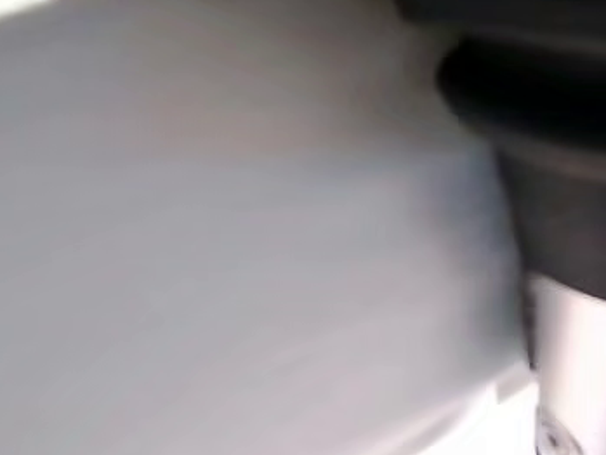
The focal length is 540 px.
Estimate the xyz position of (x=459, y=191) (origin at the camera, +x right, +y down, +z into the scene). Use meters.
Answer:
(0.022, -0.005, 0.080)

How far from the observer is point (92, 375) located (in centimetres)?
6.9

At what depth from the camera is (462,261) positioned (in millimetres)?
84

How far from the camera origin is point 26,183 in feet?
0.213

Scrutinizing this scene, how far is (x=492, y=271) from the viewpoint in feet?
0.282

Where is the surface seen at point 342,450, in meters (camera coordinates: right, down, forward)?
(0.006, 0.034, 0.085)

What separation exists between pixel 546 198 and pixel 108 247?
0.181ft

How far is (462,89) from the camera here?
0.233 feet

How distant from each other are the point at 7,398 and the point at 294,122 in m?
0.051

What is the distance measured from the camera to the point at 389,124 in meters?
0.076

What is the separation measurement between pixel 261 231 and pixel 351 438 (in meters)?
0.037

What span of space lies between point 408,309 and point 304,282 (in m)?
0.018

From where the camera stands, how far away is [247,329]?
0.074 m

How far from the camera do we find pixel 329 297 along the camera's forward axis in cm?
7.7

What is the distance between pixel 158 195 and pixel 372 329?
0.120 feet

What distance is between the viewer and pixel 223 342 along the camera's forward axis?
73 millimetres

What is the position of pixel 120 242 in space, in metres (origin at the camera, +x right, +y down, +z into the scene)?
(-0.023, 0.002, 0.067)

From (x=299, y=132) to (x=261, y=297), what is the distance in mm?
23
